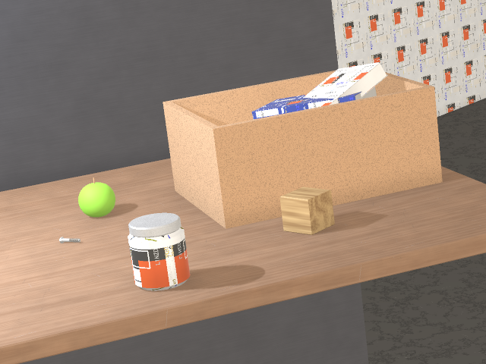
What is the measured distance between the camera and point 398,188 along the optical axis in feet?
7.37

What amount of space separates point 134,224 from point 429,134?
0.61 metres

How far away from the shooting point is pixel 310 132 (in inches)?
85.45

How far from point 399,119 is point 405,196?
131mm

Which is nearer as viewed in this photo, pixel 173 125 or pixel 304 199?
pixel 304 199

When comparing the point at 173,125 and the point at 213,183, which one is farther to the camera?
the point at 173,125

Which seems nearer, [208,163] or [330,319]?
[208,163]

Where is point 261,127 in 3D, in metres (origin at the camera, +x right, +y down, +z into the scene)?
(0.030, -0.090, 2.139)

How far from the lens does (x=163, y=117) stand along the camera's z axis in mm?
2671

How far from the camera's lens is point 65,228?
2.27 m

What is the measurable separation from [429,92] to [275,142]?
0.29 metres

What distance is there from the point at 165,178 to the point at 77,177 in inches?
8.19

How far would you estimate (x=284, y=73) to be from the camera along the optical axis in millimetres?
2740

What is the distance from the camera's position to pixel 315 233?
6.792ft

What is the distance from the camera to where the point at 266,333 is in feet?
9.35

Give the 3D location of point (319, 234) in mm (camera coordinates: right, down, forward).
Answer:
(120, 83, 2063)

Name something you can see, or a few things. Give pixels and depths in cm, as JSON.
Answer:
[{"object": "block", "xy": [307, 211], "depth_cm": 205.7}]

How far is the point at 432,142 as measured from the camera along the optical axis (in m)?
2.25
